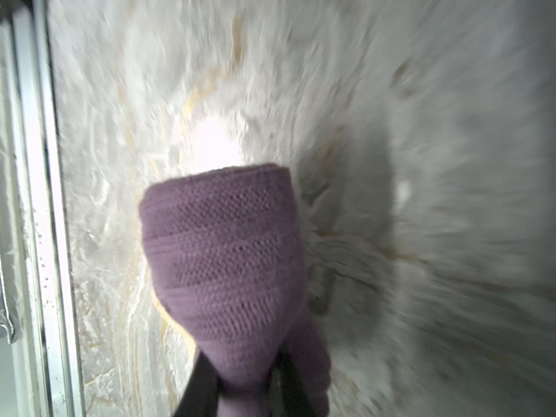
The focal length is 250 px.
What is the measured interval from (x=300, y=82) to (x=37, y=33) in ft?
0.768

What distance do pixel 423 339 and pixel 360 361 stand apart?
1.20 inches

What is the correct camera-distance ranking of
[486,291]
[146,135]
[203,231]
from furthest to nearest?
[146,135]
[486,291]
[203,231]

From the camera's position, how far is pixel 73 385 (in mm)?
192

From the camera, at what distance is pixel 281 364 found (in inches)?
2.95

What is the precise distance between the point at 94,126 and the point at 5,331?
0.204 metres

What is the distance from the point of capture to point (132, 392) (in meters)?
0.176

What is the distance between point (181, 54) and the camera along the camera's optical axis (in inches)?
5.80

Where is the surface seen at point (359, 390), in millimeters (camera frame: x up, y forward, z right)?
(-86, 137, 40)

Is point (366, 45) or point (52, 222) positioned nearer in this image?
point (366, 45)

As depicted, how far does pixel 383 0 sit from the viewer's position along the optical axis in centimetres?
12.1

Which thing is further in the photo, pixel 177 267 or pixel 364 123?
pixel 364 123

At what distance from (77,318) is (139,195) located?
0.120 m

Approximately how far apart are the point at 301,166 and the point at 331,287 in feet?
0.203

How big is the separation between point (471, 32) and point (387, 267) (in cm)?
10.1

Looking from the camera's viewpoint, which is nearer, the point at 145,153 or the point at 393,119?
the point at 393,119

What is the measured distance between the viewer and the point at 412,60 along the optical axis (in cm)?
12.0

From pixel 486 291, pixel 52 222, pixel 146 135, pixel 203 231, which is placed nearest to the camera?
pixel 203 231

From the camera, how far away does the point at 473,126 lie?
0.117 metres

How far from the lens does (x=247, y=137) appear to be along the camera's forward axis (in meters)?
0.141

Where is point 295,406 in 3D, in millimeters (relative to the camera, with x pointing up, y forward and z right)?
(-43, 61, 4)

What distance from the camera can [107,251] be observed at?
0.173m

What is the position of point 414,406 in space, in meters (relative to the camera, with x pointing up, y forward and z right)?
(-0.087, 0.131, 0.063)
